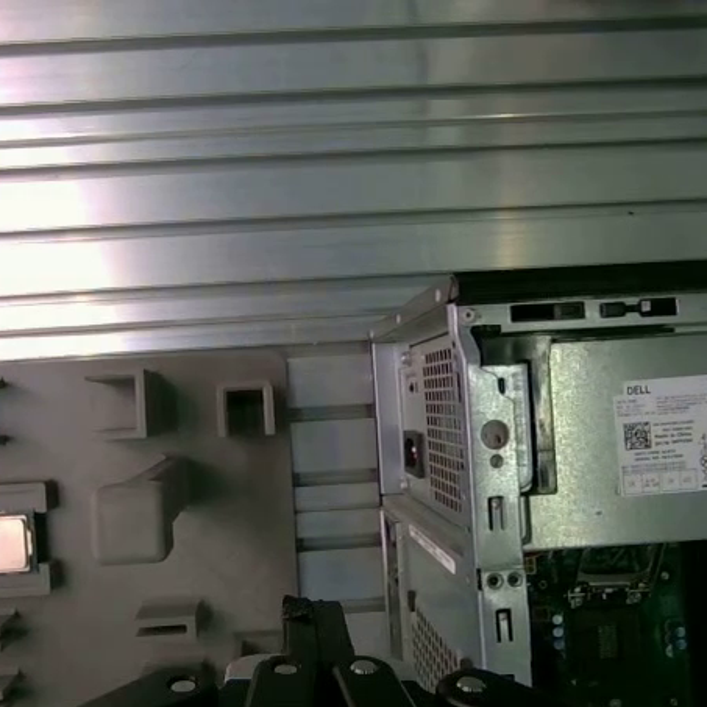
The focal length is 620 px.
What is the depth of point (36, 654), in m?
0.367
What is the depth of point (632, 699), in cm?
36.5
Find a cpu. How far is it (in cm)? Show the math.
Position in the image: (3, 543)
Endpoints: (3, 514), (3, 573)
Size in the image = 573 - 514 = 59 px
Physical size: about 3.4 cm
Distance = focal length * physical size / size in the image = 620 * 3.4 / 59 = 35.7 cm
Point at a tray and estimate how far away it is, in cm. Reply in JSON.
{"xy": [200, 547], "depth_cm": 37.2}
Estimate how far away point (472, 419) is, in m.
0.210
